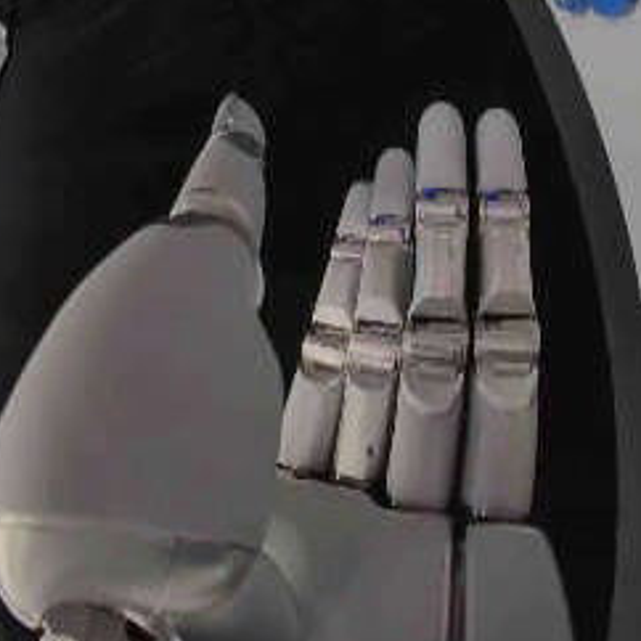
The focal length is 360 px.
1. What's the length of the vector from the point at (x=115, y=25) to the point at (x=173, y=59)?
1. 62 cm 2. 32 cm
2
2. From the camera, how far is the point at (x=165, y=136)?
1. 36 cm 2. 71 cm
2
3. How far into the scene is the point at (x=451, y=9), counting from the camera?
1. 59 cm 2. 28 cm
1
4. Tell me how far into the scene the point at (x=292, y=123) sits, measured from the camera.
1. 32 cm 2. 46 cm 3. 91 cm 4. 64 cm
4
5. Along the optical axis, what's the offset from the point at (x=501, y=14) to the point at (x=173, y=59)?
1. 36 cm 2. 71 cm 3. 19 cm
3
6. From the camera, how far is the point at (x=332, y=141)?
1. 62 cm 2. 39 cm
1
